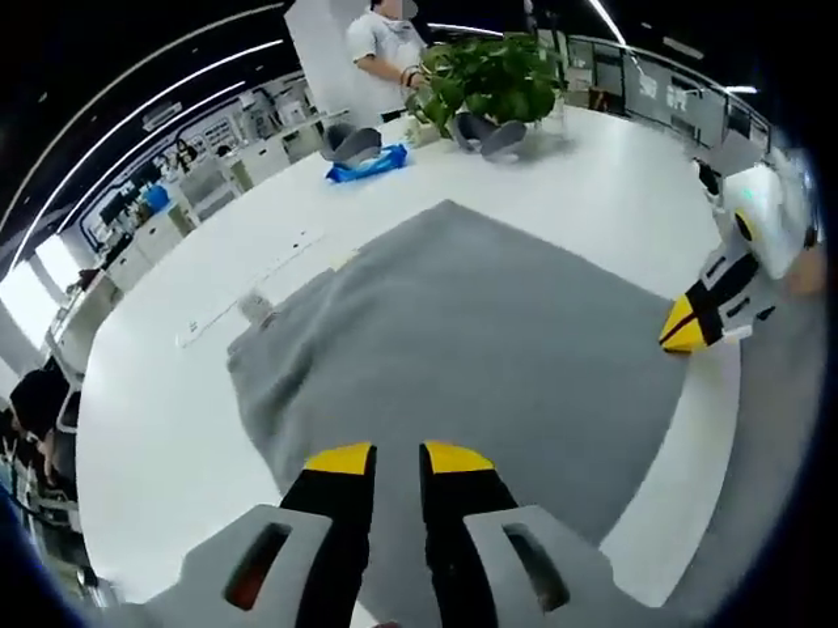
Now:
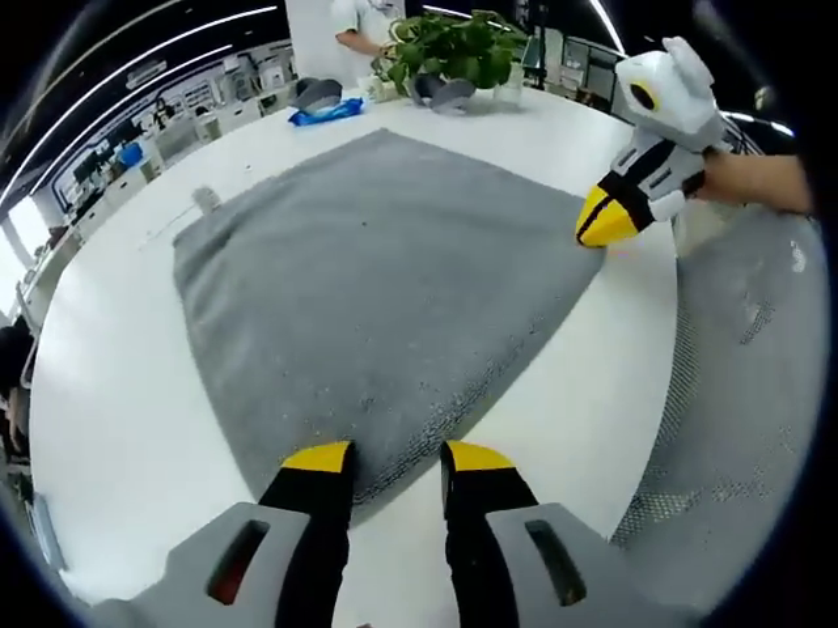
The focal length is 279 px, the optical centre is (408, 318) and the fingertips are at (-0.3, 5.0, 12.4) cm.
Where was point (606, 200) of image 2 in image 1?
[691, 317]
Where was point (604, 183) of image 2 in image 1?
[691, 294]
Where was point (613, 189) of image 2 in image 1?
[698, 301]
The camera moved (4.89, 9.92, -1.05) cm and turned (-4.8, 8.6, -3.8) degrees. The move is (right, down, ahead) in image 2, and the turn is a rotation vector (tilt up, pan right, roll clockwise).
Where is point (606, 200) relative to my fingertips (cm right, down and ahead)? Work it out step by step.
Match in image 1: (691, 317)
Lens distortion: too large to triangulate
Depth by eye ~ 16.6 cm
Right of the camera ~ 16.0 cm
Down from the camera ~ -9.5 cm
Offset = (right, down, depth) - fingertips = (16.0, -9.5, 16.6) - (-0.3, 5.0, 12.4) = (16.3, -14.5, 4.2) cm
Is that point where the fingertips would close? no
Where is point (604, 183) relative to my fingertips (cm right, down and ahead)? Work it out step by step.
Match in image 1: (691, 294)
Lens distortion: too large to triangulate
Depth by eye ~ 16.9 cm
Right of the camera ~ 16.4 cm
Down from the camera ~ -11.3 cm
Offset = (right, down, depth) - fingertips = (16.4, -11.3, 16.9) - (-0.3, 5.0, 12.4) = (16.7, -16.3, 4.5) cm
Is that point where the fingertips would close? no
